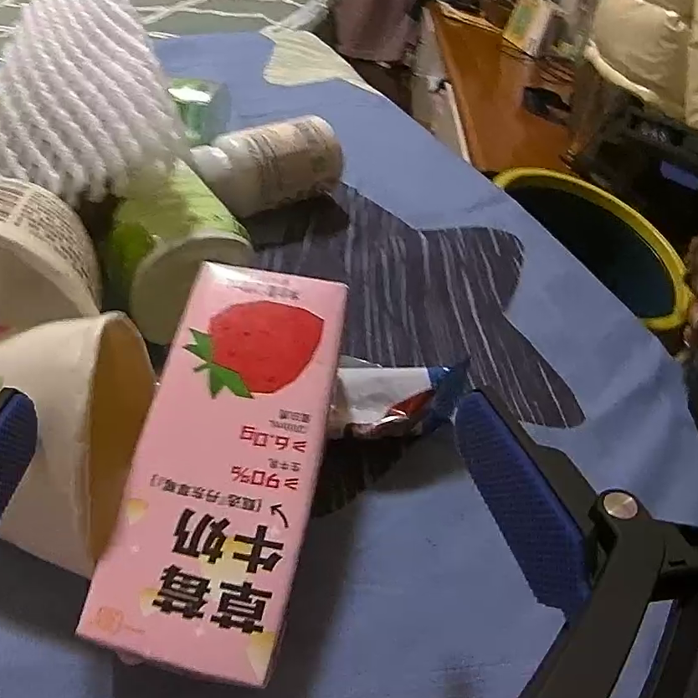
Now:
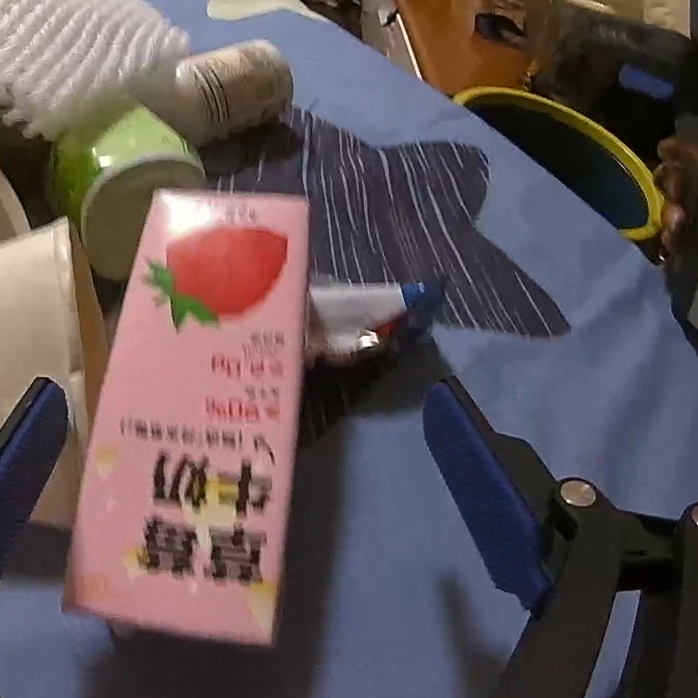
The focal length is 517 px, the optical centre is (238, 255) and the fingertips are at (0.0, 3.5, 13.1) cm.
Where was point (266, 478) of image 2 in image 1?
[279, 540]
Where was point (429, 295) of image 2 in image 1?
[454, 376]
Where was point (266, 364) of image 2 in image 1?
[291, 437]
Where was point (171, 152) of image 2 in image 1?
[220, 230]
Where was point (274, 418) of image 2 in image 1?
[292, 487]
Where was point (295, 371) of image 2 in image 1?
[318, 444]
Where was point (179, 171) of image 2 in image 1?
[227, 248]
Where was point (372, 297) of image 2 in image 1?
[399, 377]
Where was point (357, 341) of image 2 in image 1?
[382, 416]
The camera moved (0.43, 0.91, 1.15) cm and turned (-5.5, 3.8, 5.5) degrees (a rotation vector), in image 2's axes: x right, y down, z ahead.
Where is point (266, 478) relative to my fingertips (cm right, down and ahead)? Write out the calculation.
Same point in image 1: (279, 540)
Lens distortion: too large to triangulate
Depth ≈ 10.4 cm
Right of the camera ≈ 0.6 cm
Down from the camera ≈ 4.8 cm
Offset = (right, down, depth) − fingertips = (0.6, 4.8, 10.4) − (0.0, 3.5, 13.1) = (0.6, 1.3, -2.7) cm
Between the fingers? maybe
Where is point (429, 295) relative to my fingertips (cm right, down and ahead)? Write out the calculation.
Same point in image 1: (454, 376)
Lens distortion: too large to triangulate
Depth ≈ 17.0 cm
Right of the camera ≈ 6.6 cm
Down from the camera ≈ 1.4 cm
Offset = (right, down, depth) − fingertips = (6.6, 1.4, 17.0) − (0.0, 3.5, 13.1) = (6.6, -2.1, 3.9) cm
Between the fingers? no
